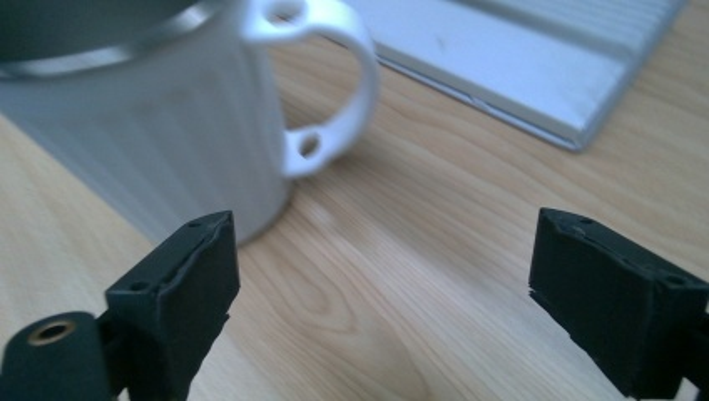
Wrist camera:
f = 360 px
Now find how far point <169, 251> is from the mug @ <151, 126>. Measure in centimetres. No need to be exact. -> 6
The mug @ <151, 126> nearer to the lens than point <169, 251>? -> no
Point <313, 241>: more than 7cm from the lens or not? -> yes
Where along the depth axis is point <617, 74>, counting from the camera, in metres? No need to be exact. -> 0.22
